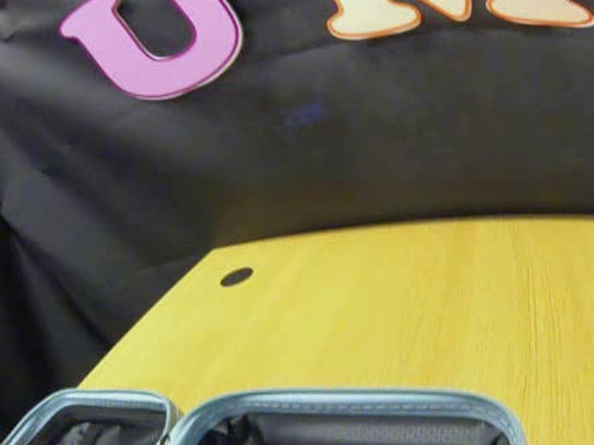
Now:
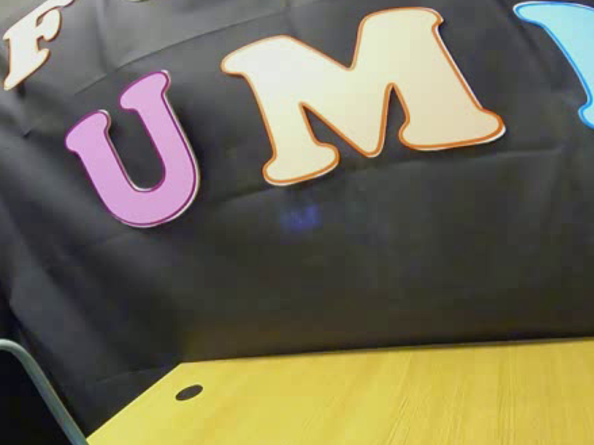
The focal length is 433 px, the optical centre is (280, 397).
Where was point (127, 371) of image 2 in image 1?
[149, 266]
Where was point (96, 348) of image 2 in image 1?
[109, 246]
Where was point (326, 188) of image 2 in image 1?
[406, 46]
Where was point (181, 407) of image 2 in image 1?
[231, 294]
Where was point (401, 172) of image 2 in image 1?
[491, 39]
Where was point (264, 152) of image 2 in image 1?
[327, 9]
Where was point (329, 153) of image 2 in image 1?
[409, 12]
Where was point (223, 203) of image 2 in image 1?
[273, 61]
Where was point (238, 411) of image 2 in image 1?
[307, 293]
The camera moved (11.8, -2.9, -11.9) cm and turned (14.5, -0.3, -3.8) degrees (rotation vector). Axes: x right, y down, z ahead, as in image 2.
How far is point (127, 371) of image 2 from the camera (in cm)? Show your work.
Same point in image 1: (149, 266)
Lens distortion: too large to triangulate
Depth ≈ 97.5 cm
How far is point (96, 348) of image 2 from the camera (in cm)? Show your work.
Same point in image 1: (109, 246)
Lens distortion: too large to triangulate
Depth ≈ 96.4 cm
